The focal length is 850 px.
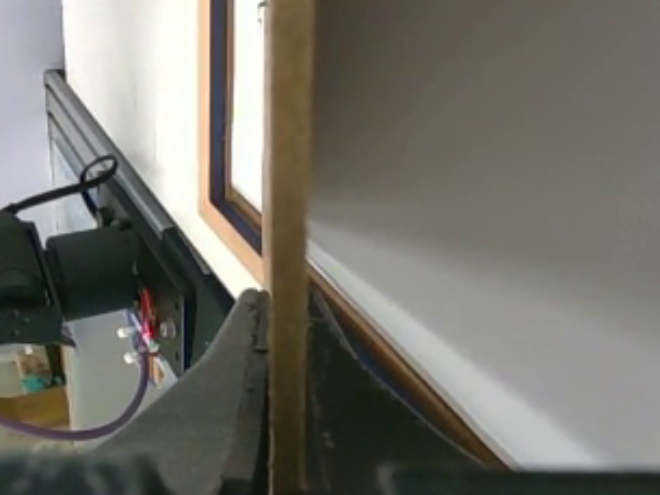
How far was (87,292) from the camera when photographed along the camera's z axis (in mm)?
577

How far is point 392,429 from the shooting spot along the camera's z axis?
86 mm

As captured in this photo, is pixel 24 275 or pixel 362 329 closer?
pixel 362 329

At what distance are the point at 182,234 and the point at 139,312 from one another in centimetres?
10.0

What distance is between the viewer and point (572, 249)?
237 millimetres

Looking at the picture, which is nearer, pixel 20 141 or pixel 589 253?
pixel 589 253

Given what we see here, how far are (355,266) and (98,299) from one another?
11.90 inches

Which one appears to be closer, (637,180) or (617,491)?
(617,491)

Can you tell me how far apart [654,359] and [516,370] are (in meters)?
0.056

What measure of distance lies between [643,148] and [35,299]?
1.477 feet

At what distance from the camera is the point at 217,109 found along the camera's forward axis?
0.423 meters

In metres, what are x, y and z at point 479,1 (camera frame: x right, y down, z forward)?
(0.043, -0.072, 0.245)

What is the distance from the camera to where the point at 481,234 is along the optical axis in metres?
0.269

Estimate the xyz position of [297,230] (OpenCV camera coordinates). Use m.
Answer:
(-0.003, -0.002, 0.082)

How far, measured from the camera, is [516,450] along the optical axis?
0.915 feet

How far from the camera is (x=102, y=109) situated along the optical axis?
0.666 metres

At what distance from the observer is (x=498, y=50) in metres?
0.243

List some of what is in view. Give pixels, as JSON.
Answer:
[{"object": "board", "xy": [293, 3]}]
